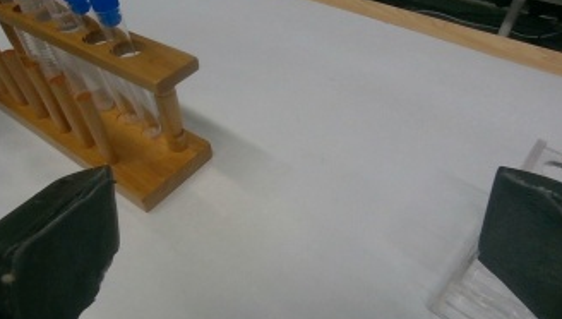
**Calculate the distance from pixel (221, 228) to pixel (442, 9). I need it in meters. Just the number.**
2.063

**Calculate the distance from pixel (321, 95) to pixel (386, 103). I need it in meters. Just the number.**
0.058

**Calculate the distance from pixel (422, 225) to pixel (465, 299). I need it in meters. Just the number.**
0.052

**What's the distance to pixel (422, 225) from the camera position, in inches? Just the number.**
9.7

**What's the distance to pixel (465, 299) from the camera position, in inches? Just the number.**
8.1

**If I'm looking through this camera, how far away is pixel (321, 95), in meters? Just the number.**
0.347

